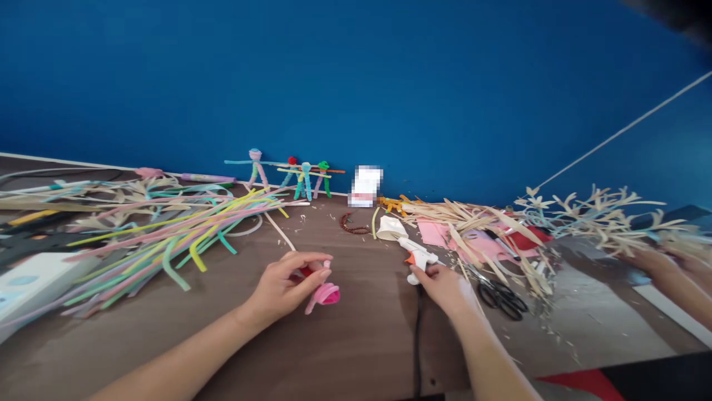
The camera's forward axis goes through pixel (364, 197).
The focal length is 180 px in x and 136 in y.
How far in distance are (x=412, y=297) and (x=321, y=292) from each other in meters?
0.212

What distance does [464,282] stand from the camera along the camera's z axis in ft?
1.033

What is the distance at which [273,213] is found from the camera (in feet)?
1.414

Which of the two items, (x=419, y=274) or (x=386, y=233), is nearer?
(x=419, y=274)

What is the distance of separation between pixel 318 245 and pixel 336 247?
0.129 feet

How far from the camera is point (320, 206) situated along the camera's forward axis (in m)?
0.490

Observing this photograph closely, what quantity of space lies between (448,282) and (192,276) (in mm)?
420

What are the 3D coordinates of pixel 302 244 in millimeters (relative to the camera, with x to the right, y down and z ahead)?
(-131, 131, 378)

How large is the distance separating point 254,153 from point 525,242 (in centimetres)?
81.2

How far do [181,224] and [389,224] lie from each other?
0.412m

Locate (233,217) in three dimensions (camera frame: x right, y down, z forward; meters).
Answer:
(-0.260, 0.051, 0.355)

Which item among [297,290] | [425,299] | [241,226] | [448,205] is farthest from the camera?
[448,205]

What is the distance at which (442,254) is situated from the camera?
449 mm

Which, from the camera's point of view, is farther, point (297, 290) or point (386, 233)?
point (386, 233)

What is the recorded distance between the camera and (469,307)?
28.2 centimetres

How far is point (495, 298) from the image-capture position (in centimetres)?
37.1

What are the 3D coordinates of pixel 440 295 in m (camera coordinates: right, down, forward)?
(0.126, 0.216, 0.299)

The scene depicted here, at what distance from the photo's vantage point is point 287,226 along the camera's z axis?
0.407 m

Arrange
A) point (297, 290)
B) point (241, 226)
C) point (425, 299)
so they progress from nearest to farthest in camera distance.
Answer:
point (297, 290)
point (425, 299)
point (241, 226)

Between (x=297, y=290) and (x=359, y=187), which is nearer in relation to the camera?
(x=297, y=290)

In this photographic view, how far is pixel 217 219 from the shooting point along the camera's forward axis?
1.111 feet

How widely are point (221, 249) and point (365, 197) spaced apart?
354 mm

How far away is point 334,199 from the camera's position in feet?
1.745
